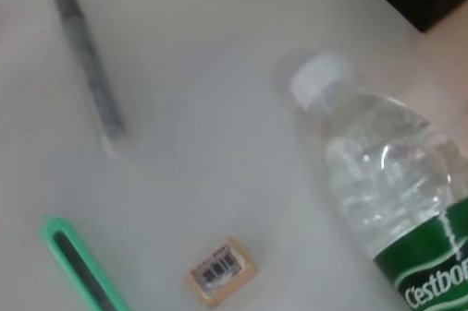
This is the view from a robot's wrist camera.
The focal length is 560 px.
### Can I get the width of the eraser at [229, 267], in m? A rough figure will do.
0.02 m.

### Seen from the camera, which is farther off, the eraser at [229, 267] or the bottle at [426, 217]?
The eraser.

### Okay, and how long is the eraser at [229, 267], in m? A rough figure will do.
0.03 m.

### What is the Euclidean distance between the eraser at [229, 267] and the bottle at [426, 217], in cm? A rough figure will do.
9 cm.

